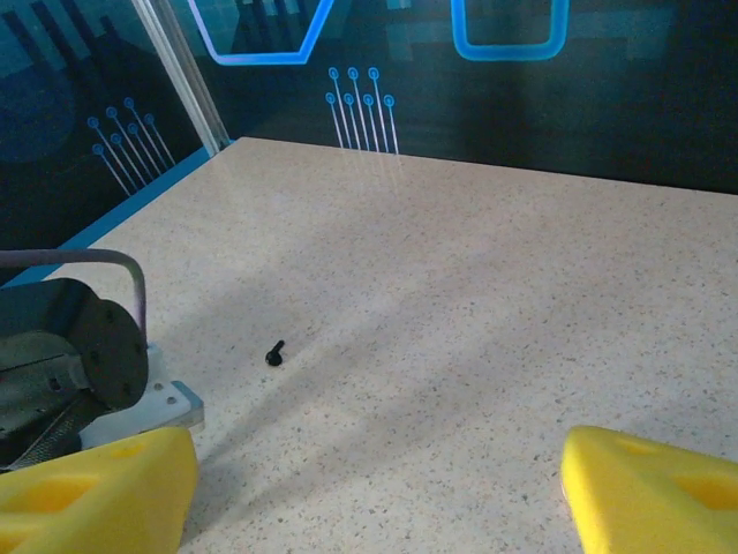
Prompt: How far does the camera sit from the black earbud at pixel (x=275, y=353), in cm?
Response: 45.5

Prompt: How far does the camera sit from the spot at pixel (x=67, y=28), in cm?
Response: 69.2

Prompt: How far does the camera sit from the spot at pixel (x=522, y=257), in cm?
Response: 49.0

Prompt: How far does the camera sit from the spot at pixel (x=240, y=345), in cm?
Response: 48.4

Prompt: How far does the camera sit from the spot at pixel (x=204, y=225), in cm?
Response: 68.0

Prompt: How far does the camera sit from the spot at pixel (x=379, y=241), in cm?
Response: 56.3

